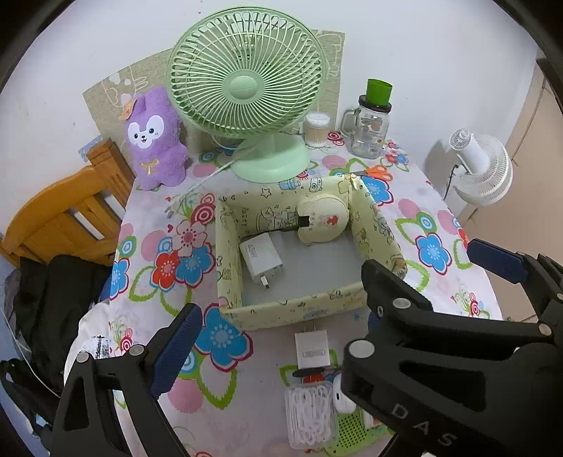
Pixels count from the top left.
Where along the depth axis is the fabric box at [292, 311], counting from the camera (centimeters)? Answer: 20.2
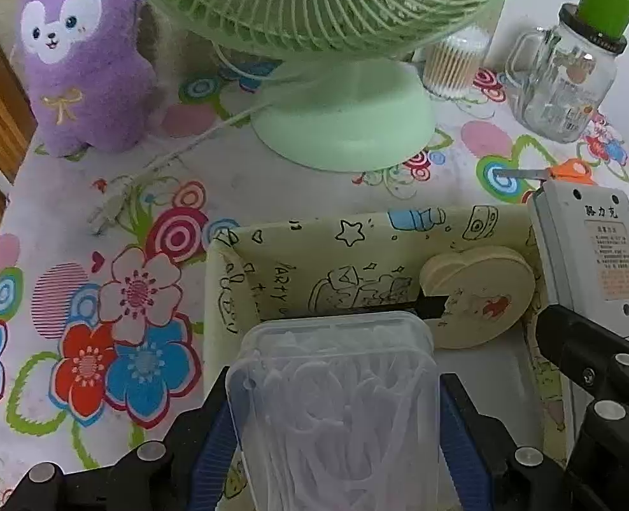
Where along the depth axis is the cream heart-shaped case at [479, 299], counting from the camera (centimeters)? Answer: 20.5
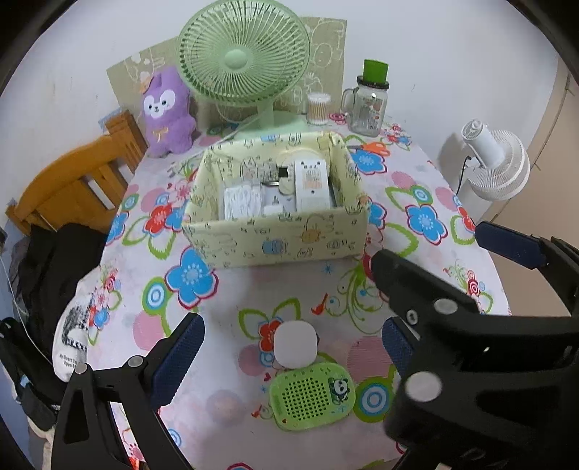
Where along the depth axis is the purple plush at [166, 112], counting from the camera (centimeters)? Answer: 36.1
